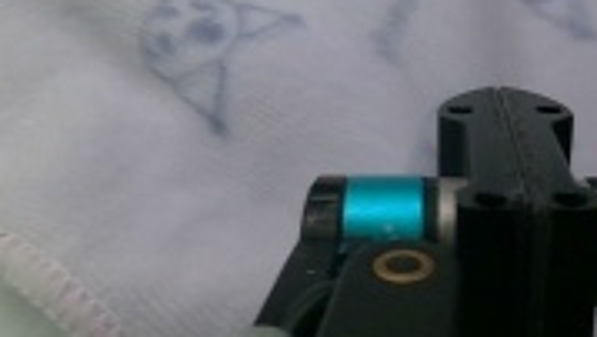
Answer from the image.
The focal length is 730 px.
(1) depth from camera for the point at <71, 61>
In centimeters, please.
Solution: 14.5 cm from the camera.
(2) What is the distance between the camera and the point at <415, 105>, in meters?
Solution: 0.130 m from the camera.
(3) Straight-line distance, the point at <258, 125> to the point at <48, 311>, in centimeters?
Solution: It comes to 4.3 cm.
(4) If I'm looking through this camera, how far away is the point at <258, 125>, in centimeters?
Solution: The depth is 12.2 cm.
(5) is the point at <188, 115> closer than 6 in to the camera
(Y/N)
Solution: Y
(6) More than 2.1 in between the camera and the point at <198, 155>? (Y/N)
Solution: Y
